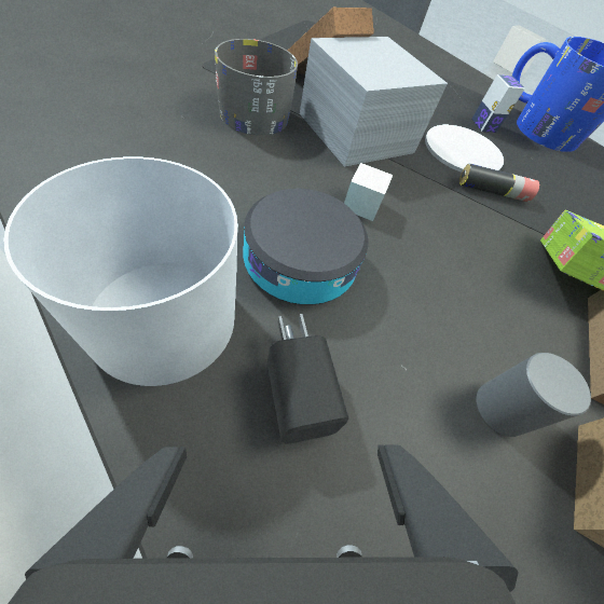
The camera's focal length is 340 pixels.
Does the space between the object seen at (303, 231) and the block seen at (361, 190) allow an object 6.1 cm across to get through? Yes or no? No.
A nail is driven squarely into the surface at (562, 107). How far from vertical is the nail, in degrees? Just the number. 86
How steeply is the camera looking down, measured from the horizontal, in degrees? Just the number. 55
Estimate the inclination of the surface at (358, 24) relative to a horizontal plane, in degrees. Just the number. 50
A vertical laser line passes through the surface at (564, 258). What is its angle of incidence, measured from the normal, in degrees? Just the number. 90
